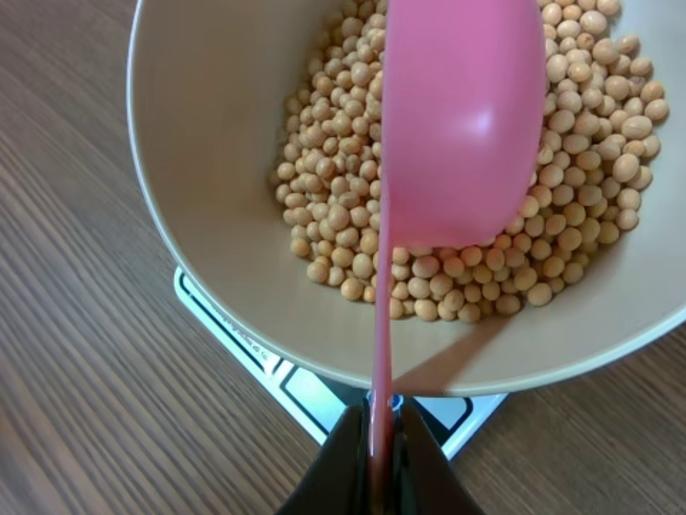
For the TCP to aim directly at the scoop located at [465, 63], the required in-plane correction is 16 mm to the right and 68 mm up.
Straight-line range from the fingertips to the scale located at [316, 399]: 111 mm.
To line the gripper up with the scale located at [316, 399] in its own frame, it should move 29 mm to the left and 68 mm down.
